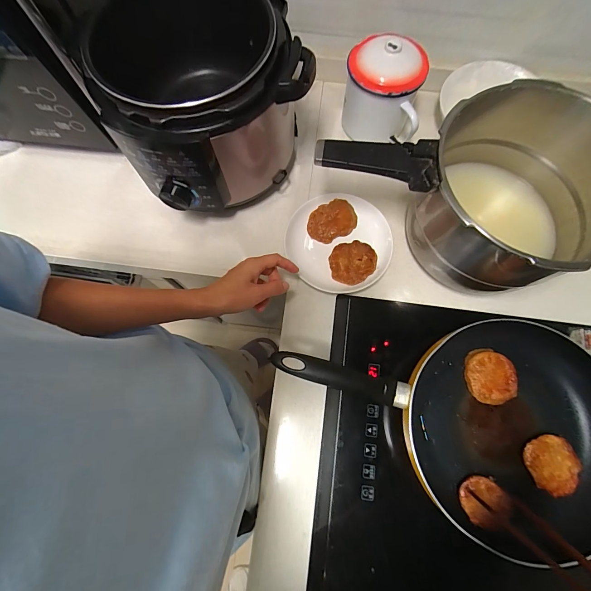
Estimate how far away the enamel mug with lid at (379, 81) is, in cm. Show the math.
Opposite edges: (385, 33), (385, 142)
Actual size ~ 18.2 cm
Size in pixels = 142 - 33 = 109 px
Focal length ~ 310 px
Distance from the camera = focal length * actual size / size in pixels = 310 * 18.2 / 109 = 51.8 cm
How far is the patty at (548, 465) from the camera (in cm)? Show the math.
Opposite edges: (554, 434), (554, 497)
Actual size ~ 8.3 cm
Size in pixels = 497 - 434 = 63 px
Distance from the camera = focal length * actual size / size in pixels = 310 * 8.3 / 63 = 40.8 cm
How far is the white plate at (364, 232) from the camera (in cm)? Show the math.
Opposite edges: (284, 243), (392, 243)
Actual size ~ 18.0 cm
Size in pixels = 392 - 284 = 108 px
Distance from the camera = focal length * actual size / size in pixels = 310 * 18.0 / 108 = 51.7 cm
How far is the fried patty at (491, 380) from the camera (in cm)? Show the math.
Opposite edges: (490, 349), (490, 405)
Actual size ~ 8.1 cm
Size in pixels = 405 - 349 = 56 px
Distance from the camera = focal length * actual size / size in pixels = 310 * 8.1 / 56 = 44.8 cm
